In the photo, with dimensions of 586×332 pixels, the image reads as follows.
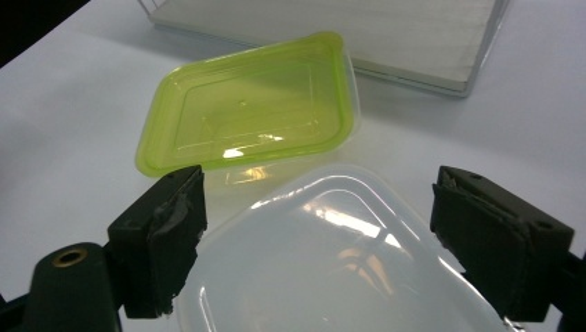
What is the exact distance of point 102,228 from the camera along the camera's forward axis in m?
0.250

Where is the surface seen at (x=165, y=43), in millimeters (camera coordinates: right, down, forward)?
(-158, -154, 373)

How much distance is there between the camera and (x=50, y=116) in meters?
0.347

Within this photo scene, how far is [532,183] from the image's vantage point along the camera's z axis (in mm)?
188

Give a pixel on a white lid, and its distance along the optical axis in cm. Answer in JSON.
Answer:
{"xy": [332, 255], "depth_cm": 19.4}

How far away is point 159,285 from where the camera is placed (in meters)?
0.067

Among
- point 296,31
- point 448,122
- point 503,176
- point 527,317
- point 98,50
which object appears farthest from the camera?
point 98,50

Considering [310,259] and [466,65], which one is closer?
[310,259]

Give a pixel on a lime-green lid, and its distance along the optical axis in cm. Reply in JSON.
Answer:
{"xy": [252, 123], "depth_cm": 25.3}

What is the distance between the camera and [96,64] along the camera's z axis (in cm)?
38.5

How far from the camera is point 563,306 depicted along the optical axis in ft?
0.206

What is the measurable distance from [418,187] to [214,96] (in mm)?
188

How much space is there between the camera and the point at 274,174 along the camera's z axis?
0.238 m

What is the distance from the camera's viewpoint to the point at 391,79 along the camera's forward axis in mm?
255

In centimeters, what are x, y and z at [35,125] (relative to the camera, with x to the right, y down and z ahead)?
(-29.8, -4.8, 34.6)

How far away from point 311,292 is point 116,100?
11.83 inches

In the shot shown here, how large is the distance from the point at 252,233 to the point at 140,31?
34.5 cm

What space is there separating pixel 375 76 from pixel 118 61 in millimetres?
319

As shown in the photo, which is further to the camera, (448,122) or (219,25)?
(219,25)
